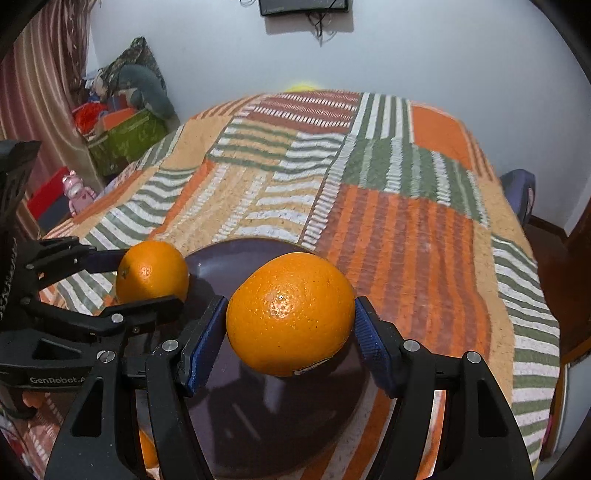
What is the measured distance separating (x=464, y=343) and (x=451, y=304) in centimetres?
3.4

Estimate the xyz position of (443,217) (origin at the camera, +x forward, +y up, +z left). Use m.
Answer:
(0.206, 0.030, -0.167)

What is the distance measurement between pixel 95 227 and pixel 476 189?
57.2cm

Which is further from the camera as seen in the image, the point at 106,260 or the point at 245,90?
the point at 245,90

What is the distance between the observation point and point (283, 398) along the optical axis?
12.2cm

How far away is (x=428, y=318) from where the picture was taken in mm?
139

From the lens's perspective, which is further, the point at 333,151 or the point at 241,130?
the point at 241,130

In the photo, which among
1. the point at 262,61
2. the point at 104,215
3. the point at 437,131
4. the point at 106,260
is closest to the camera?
the point at 106,260

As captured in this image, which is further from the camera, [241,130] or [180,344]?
[241,130]

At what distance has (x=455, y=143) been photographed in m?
0.29

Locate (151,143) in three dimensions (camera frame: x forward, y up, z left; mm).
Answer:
(1200, 669, 906)

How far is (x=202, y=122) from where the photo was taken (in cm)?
37.2

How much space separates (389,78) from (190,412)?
4.006 feet

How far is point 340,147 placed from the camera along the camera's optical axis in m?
0.29

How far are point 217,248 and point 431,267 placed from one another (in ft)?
0.64

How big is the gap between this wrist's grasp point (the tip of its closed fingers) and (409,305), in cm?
9.1

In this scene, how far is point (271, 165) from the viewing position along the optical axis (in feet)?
1.00

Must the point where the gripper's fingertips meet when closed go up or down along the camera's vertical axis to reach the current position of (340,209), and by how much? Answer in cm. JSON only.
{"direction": "up", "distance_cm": 7.4}

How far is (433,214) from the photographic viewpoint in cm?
20.8

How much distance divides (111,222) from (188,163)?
161 millimetres

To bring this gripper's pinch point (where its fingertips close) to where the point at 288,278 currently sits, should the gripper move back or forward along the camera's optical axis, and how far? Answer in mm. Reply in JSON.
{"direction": "back", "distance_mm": 30}

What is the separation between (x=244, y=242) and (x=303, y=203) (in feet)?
0.26

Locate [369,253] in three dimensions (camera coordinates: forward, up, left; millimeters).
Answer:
(201, -8, -74)

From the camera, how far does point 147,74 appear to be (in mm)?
899

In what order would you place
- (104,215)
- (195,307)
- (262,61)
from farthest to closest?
(262,61), (104,215), (195,307)

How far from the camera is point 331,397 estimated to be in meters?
0.11

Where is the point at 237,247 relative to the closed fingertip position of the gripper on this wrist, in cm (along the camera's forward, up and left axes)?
(7.0, 3.5, 4.7)
